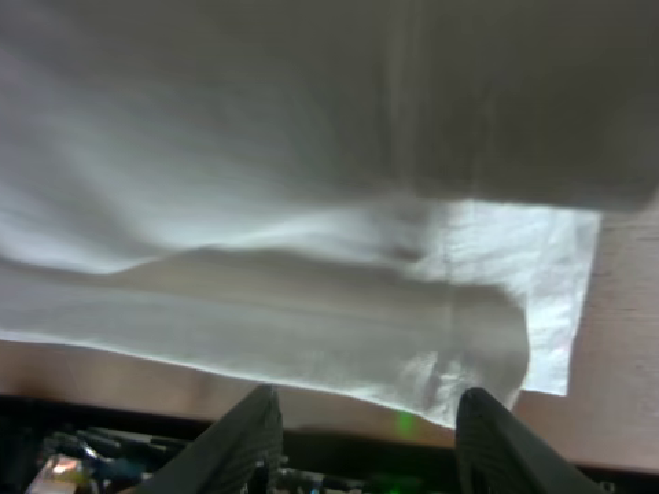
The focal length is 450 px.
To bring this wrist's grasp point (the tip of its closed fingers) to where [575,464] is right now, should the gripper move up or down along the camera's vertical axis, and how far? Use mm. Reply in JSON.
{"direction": "down", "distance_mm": 111}

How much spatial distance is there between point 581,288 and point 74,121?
0.405ft

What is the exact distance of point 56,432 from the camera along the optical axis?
46.9 cm

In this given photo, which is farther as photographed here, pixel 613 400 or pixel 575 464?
pixel 575 464

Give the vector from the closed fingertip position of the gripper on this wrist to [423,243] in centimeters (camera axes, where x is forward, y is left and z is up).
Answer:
(1.0, -1.4, 3.5)

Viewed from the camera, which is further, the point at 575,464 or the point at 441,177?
the point at 575,464

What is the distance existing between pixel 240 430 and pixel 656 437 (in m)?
0.225

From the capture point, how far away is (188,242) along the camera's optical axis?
128 mm

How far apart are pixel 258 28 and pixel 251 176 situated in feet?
0.113

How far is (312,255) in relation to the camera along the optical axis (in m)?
0.120

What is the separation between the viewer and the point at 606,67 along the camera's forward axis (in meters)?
0.061

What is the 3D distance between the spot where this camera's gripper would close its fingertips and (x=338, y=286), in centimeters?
4.4

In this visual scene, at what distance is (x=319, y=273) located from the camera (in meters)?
0.127

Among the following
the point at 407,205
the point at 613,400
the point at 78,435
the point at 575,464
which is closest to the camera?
the point at 407,205

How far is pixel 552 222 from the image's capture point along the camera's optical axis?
0.299 feet

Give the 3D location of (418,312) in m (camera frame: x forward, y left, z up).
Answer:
(0.133, -0.027, -0.020)

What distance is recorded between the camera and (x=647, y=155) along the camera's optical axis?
7.2 centimetres

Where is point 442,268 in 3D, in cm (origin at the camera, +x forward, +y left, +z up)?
(11.2, -2.9, -0.5)

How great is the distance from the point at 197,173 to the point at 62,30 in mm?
34

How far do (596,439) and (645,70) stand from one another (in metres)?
0.233

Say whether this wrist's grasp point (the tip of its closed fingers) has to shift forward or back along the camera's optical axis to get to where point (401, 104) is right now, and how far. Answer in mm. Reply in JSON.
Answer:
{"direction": "back", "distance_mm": 20}

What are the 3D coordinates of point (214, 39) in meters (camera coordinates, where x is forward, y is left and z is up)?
(0.072, 0.018, 0.033)

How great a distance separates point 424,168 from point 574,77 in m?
0.030

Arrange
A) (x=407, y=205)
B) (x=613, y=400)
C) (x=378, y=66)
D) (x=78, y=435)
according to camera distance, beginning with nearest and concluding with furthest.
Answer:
(x=378, y=66)
(x=407, y=205)
(x=613, y=400)
(x=78, y=435)

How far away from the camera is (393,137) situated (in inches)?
3.19

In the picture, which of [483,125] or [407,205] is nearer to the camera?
[483,125]

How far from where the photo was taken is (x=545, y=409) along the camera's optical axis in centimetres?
19.8
